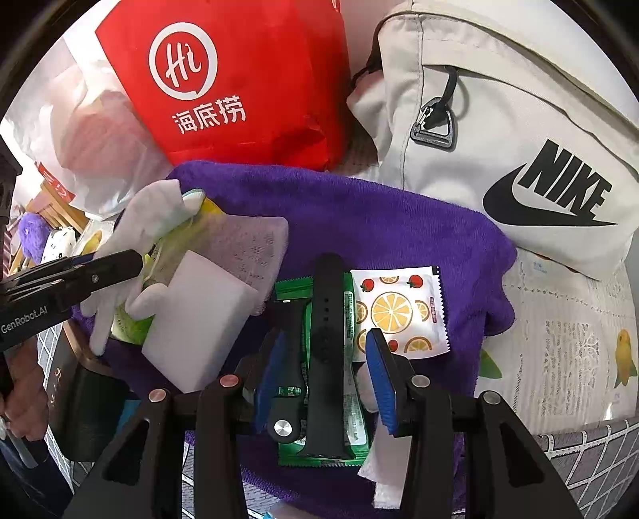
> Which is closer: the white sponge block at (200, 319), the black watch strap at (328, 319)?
The white sponge block.
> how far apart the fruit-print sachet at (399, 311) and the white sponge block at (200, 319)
About 120 mm.
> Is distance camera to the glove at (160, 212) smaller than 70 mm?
No.
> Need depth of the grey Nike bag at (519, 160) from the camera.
About 111 mm.
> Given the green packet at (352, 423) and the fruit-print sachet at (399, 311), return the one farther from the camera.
The fruit-print sachet.
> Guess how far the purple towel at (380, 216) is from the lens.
About 180 mm.
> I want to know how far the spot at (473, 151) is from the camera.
About 127 mm.
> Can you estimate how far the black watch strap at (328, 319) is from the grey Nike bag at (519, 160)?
About 168 mm.
